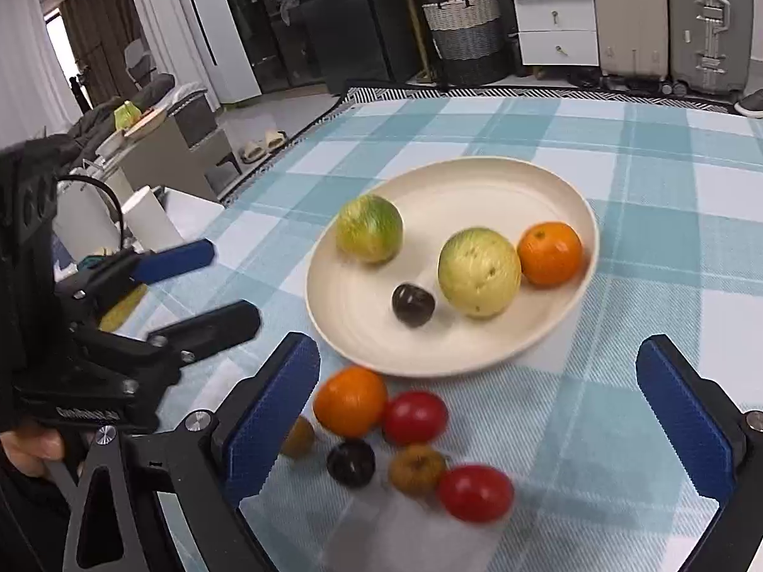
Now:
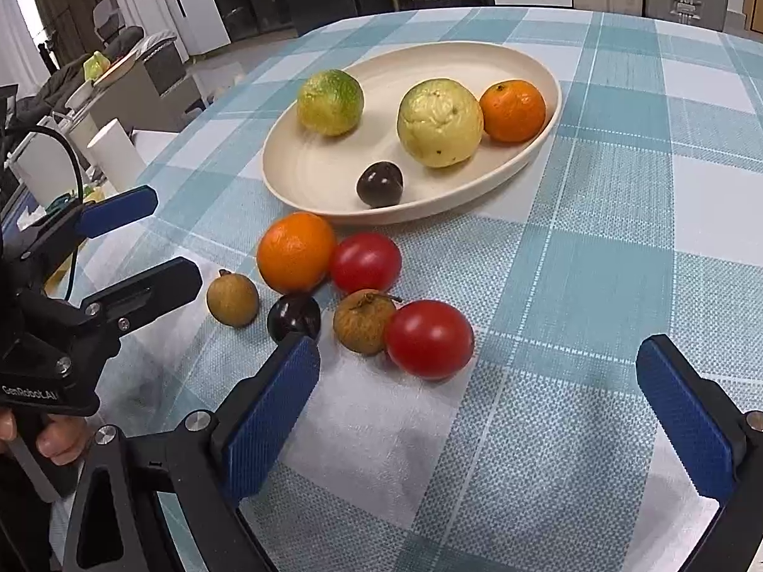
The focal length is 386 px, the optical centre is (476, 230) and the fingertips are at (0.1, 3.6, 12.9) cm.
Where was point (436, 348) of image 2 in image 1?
[481, 504]
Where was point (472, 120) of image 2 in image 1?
[510, 276]
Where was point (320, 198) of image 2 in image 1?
[366, 335]
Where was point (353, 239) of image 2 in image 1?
[404, 397]
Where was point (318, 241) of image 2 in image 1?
[371, 396]
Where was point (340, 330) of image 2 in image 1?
[395, 480]
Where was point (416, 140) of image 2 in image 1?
[456, 295]
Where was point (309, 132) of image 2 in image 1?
[349, 256]
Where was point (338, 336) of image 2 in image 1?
[392, 482]
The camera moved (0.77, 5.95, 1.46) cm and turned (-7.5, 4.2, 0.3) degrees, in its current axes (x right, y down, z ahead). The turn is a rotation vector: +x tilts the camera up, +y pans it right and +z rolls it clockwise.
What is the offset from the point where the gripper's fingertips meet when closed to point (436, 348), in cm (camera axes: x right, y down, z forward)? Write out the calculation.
In image 1: (481, 504)
Lens distortion: too large to triangulate
Estimated depth: about 13.7 cm
Right of the camera = (x - centre x) * depth / focal length = (436 - 476) * 13.7 / 386 = -1.4 cm
Down from the camera = (y - centre y) * depth / focal length = (348 - 230) * 13.7 / 386 = 4.2 cm
Offset = (right, down, depth) - fingertips = (-1.4, 4.2, 13.7) - (0.1, 3.6, 12.9) = (-1.5, 0.6, 0.8) cm
Between the fingers? maybe
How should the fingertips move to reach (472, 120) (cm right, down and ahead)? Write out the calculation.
In image 1: (510, 276)
Lens distortion: small
With the camera's turn undone = (510, 276) rotated by (7.5, -4.2, -0.3) degrees = (482, 225)
Parallax in y = 225 - 120 = 105 px
Pixels from centre = 225 - 230 = -5 px
Depth = (focal length * move down - pixels from centre * move ahead) / parallax = (386 * 5.95 - (-5) * 1.46) / 105 = (2296.7 - (-7.3)) / 105 = 2304 / 105 = 21.9 cm
Right of the camera: about -0.2 cm
Down from the camera: about -6.5 cm
Offset = (right, down, depth) - fingertips = (-0.2, -6.5, 21.9) - (0.1, 3.6, 12.9) = (-0.3, -10.1, 9.0) cm
Between the fingers? no
